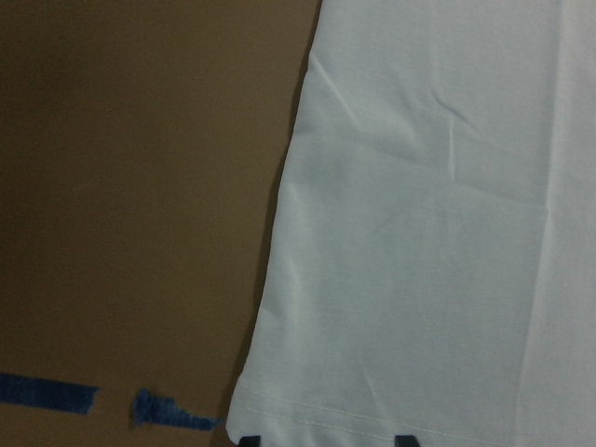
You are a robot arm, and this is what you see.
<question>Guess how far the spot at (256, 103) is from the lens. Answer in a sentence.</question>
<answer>Seen from the camera, the spot at (256, 103) lies at a depth of 7.7 in.</answer>
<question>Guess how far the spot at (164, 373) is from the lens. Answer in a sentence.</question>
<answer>Seen from the camera, the spot at (164, 373) lies at a depth of 6.7 in.</answer>
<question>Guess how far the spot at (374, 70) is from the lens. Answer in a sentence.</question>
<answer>Seen from the camera, the spot at (374, 70) lies at a depth of 8.4 in.</answer>
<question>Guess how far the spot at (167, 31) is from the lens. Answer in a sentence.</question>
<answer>Seen from the camera, the spot at (167, 31) lies at a depth of 7.4 in.</answer>
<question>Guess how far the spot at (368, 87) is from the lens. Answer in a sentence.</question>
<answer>Seen from the camera, the spot at (368, 87) lies at a depth of 8.3 in.</answer>
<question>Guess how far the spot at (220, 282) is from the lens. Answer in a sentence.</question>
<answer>Seen from the camera, the spot at (220, 282) lies at a depth of 7.1 in.</answer>
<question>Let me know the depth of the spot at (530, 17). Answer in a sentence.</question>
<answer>The estimated depth of the spot at (530, 17) from the camera is 9.7 in.</answer>
